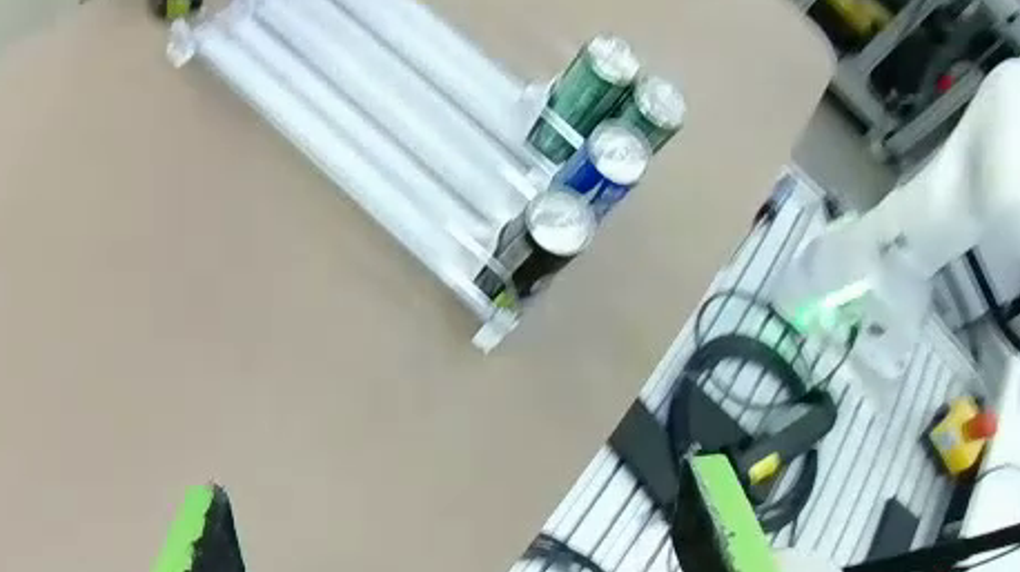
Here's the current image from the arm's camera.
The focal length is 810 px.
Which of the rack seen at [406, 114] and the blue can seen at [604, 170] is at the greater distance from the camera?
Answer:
the rack
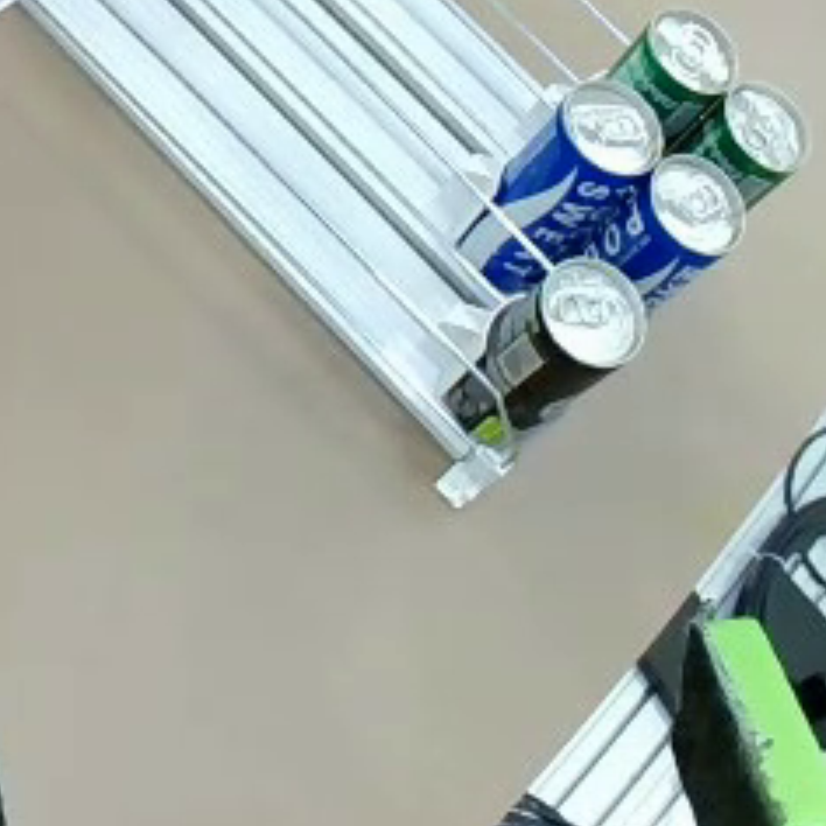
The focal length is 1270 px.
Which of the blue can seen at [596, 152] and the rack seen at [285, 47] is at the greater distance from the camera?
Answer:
the rack
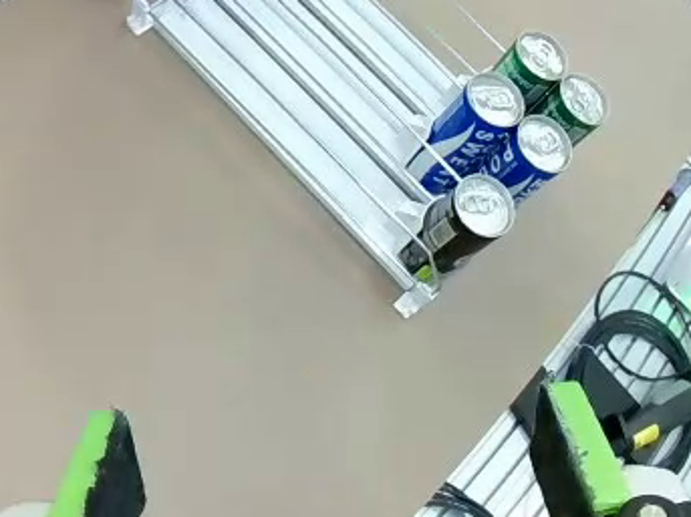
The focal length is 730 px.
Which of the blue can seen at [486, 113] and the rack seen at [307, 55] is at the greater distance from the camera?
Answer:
the rack
